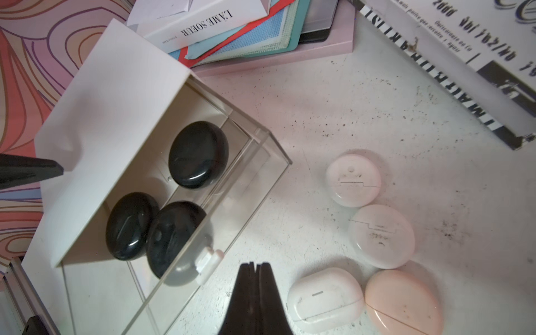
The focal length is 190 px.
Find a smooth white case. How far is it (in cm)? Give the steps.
Pixel: (380, 231)
Endpoints: (360, 258), (403, 215)
Apparent span = sqrt((403 - 360)^2 + (258 - 215)^2) = 61 px
Actual span: about 4.9 cm
Distance = focal length * actual span / apparent span = 190 * 4.9 / 61 = 15.3 cm
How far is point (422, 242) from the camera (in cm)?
16.2
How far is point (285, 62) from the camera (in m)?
0.27
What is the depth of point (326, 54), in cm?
24.4
